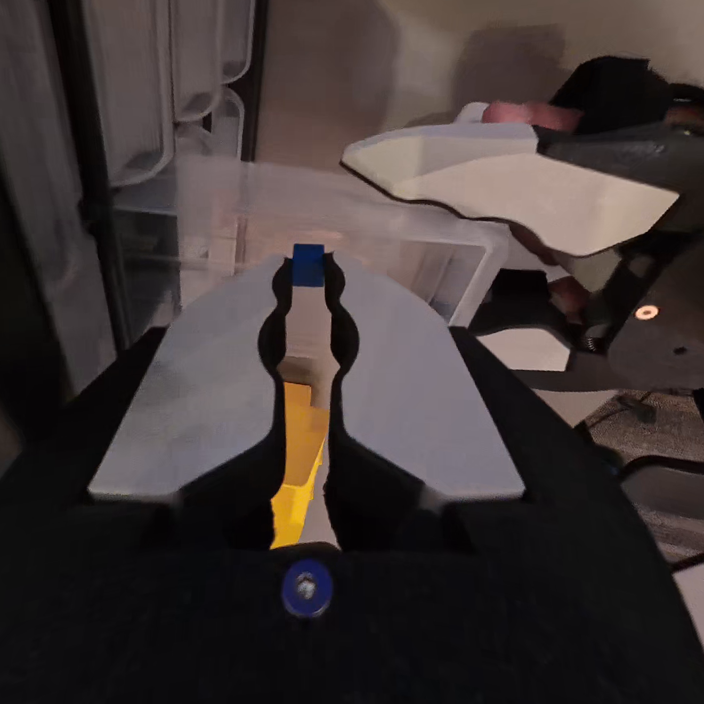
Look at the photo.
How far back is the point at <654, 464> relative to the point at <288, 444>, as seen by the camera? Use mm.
125 mm
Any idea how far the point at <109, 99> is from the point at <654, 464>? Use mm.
559 mm
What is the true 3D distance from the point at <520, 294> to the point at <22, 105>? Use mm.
172 mm
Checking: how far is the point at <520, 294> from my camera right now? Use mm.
181 mm
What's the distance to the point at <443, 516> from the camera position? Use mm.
67 mm
